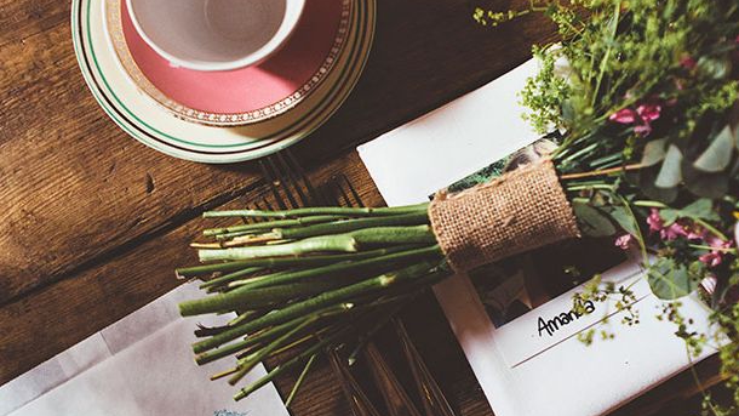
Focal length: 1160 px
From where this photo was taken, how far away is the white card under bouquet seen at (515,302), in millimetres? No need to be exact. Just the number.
643
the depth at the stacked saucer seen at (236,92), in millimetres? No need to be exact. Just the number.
620
